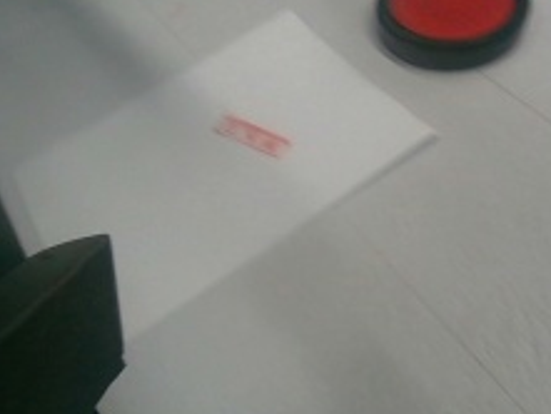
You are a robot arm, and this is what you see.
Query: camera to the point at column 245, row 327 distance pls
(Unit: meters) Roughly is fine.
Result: approximately 0.19m
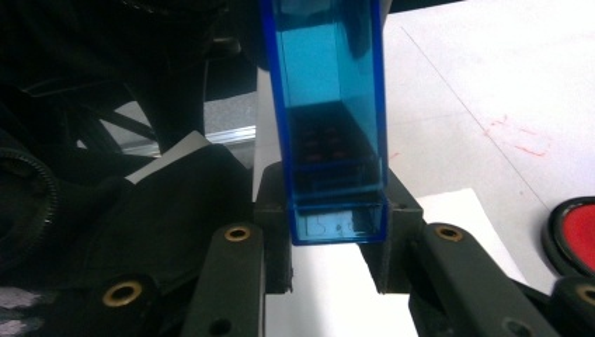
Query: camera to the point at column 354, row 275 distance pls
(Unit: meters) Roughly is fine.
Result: approximately 0.19m
